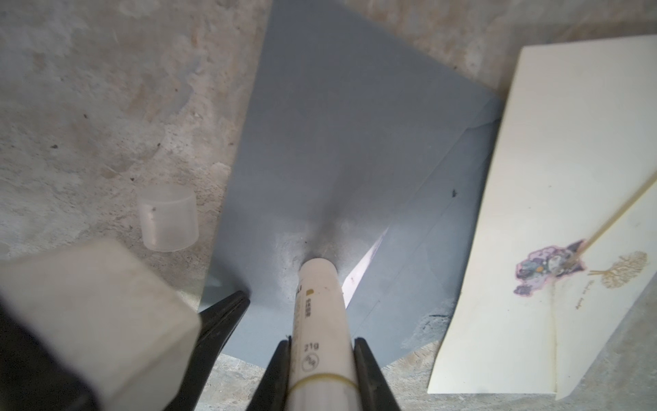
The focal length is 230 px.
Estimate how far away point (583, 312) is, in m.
0.144
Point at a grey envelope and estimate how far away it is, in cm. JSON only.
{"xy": [338, 124], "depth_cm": 10.8}
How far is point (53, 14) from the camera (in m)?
0.096
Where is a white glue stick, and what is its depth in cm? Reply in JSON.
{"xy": [320, 312], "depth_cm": 8.9}
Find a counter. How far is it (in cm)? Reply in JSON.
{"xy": [89, 89], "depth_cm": 10.8}
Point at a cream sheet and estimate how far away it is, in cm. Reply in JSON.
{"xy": [533, 160], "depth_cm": 10.7}
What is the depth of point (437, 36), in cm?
9.2
